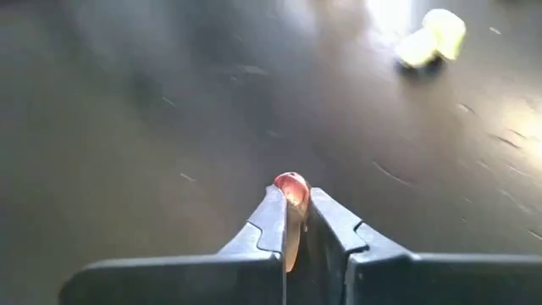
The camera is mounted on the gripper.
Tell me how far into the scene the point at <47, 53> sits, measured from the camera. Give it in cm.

Roughly 19.7 centimeters

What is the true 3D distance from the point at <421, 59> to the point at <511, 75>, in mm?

Roughly 62 millimeters

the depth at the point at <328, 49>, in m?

Roughly 0.192 meters

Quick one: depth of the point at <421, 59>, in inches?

Roughly 6.8 inches

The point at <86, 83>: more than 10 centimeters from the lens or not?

Yep

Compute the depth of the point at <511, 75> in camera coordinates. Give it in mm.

Roughly 177 millimeters

